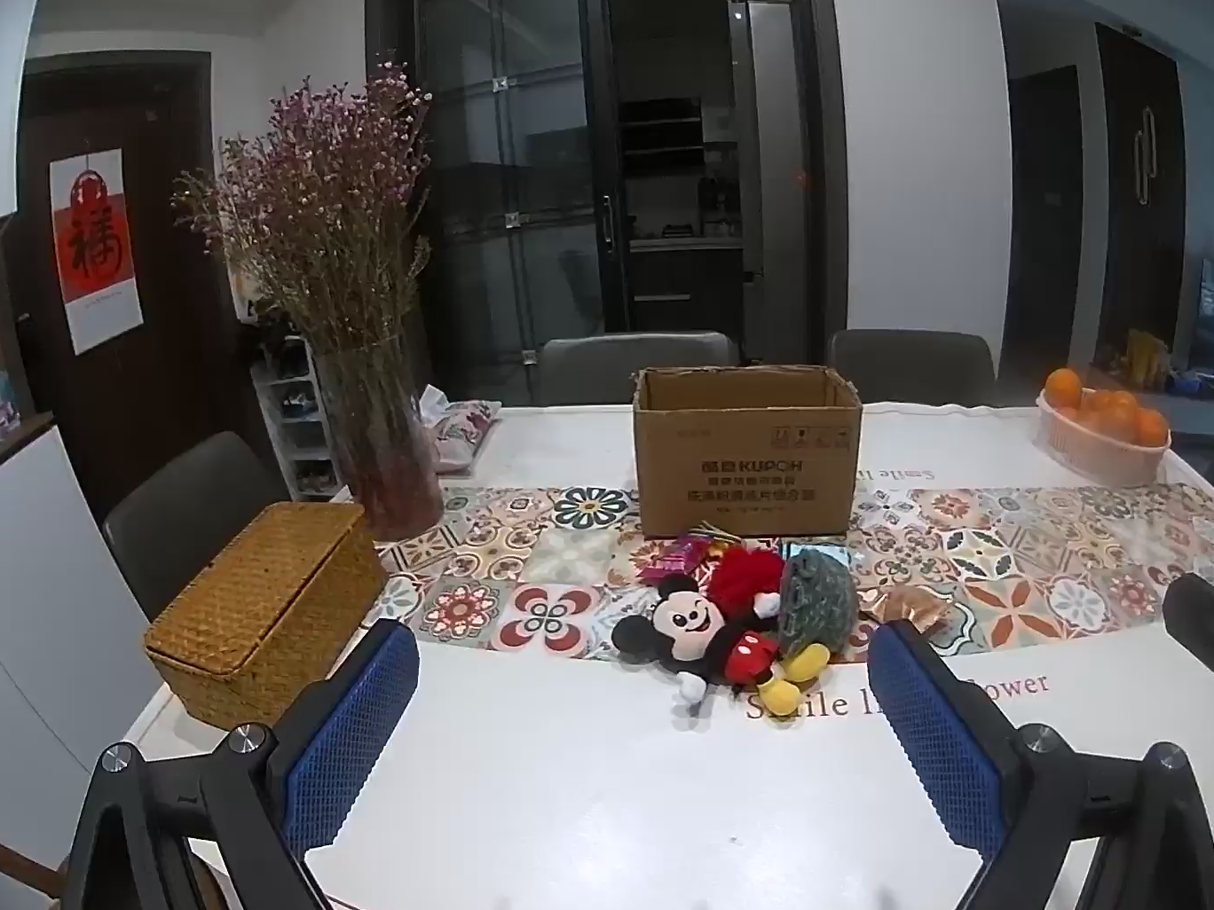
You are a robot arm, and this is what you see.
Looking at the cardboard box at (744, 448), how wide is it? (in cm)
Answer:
around 22.6 cm
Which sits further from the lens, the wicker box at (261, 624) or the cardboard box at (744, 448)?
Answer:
the cardboard box
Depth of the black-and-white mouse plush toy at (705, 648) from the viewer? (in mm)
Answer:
around 411 mm
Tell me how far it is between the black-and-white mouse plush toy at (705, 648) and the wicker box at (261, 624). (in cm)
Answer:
around 36.7 cm
